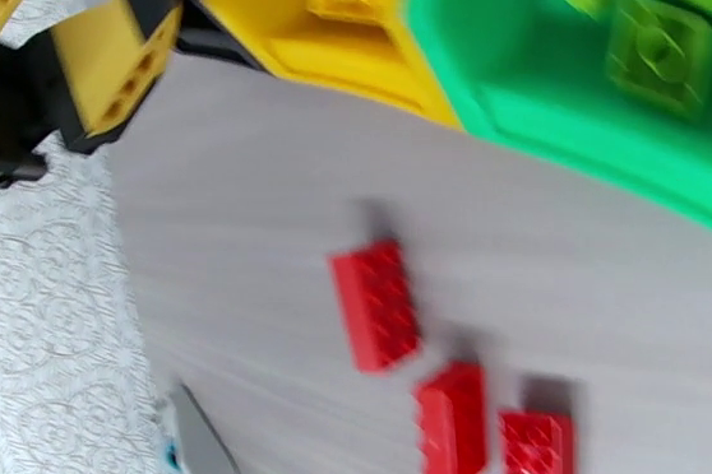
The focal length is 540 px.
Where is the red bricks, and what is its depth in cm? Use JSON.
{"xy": [379, 303], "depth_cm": 26.8}
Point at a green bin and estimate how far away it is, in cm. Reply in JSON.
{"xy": [630, 145], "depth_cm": 14.1}
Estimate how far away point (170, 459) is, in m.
0.514
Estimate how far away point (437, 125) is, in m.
0.245
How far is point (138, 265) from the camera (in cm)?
57.6
